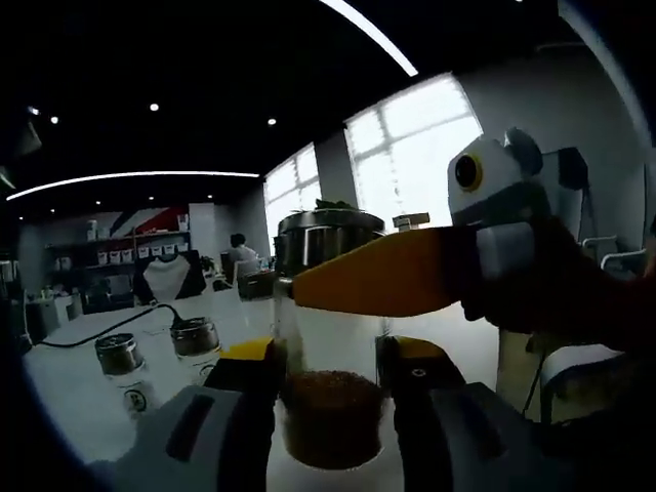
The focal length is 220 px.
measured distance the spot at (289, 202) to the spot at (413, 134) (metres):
2.4
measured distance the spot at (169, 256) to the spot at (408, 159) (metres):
2.4
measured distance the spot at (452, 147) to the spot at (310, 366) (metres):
2.5
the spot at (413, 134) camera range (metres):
2.2
